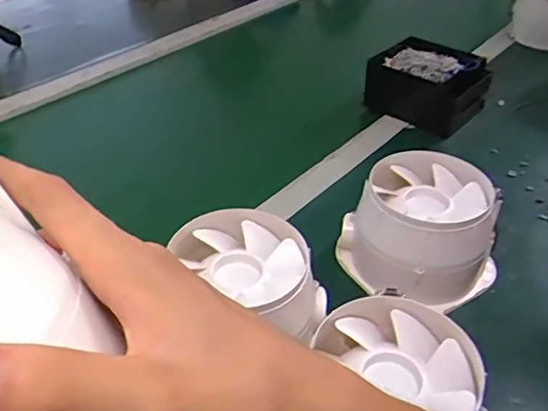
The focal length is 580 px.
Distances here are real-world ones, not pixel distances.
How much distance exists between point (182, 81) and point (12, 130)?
0.965 feet

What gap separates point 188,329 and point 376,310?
0.257 meters

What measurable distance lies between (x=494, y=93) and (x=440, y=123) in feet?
0.294

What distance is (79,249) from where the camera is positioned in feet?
0.677

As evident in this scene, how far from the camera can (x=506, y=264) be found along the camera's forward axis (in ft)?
1.880

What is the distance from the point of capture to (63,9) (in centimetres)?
107.2

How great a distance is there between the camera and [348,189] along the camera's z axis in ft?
2.264

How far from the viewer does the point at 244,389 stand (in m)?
0.194

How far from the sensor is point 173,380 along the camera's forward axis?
17.5 cm

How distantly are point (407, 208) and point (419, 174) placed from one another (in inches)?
2.41

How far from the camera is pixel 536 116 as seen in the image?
0.744 meters

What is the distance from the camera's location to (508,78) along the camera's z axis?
824 millimetres

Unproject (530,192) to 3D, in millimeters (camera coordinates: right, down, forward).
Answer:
(302, -16, 673)

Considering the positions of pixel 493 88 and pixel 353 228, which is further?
pixel 493 88

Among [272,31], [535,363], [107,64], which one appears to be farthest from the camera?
[272,31]

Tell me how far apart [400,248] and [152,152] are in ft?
1.823

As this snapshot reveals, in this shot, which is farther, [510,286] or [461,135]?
[461,135]

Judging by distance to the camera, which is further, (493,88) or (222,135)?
(222,135)

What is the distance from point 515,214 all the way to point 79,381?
1.895 feet

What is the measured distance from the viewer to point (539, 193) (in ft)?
2.201

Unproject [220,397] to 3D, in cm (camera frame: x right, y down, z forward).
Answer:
(-1.7, 6.2, 18.6)

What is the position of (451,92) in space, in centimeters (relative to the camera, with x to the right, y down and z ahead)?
(23.1, -14.8, 75.0)

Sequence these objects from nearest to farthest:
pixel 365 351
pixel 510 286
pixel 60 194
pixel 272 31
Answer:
1. pixel 60 194
2. pixel 365 351
3. pixel 510 286
4. pixel 272 31
